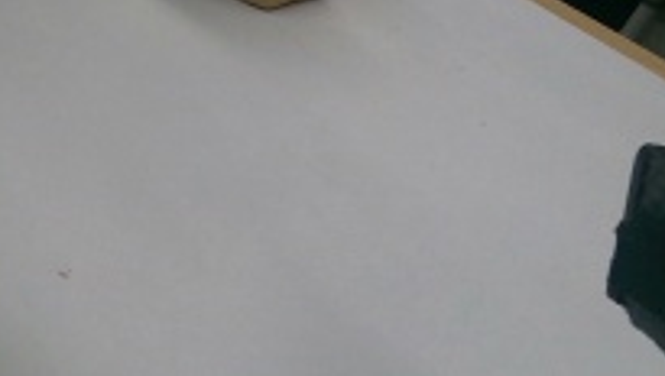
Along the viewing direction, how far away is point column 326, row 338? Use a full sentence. Looking through the camera, point column 326, row 338 is about 17.6 centimeters away.
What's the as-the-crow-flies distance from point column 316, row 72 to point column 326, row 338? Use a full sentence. The real-world distance between point column 316, row 72 and point column 326, row 338 is approximately 12.4 centimeters.
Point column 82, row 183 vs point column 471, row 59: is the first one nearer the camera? yes
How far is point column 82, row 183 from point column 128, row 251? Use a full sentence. The 3D distance between point column 82, row 183 and point column 128, row 251 comes to 2.5 centimeters.
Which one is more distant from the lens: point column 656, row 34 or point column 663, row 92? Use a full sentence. Between point column 656, row 34 and point column 663, row 92, the greater distance from the camera belongs to point column 656, row 34.
